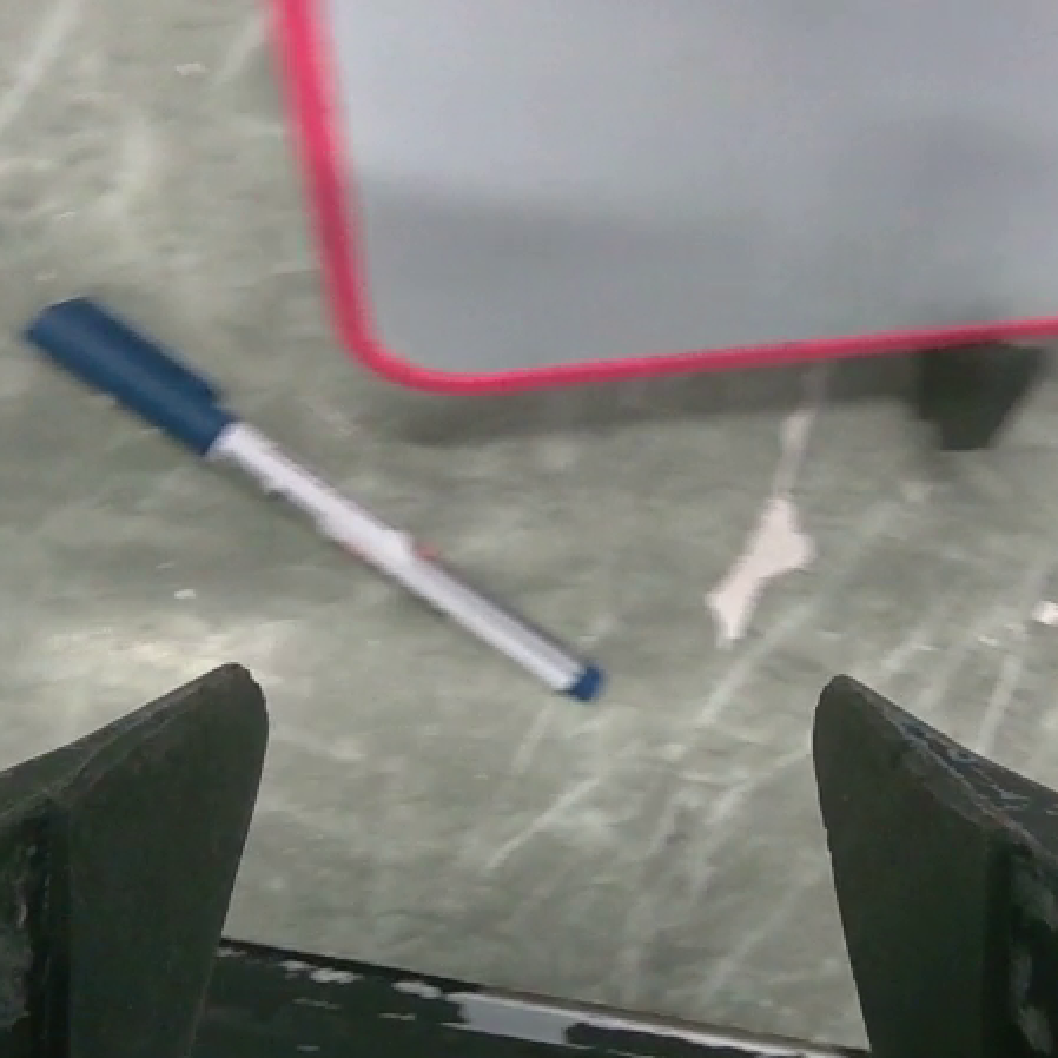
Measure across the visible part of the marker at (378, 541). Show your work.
Physical span ≈ 14.4 cm
Opposite edges: (44, 311), (597, 693)
Apparent span = √((597 - 44)² + (693 - 311)²) = 672 px
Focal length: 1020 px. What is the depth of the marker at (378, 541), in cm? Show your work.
Depth = focal length × physical span / apparent span = 1020 × 14.4 / 672 = 21.9 cm
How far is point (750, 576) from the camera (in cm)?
24.7
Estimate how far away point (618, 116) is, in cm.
14.3
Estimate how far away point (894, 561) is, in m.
0.25
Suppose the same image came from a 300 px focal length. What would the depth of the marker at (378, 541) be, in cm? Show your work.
Depth = focal length × physical span / apparent span = 300 × 14.4 / 672 = 6.4 cm
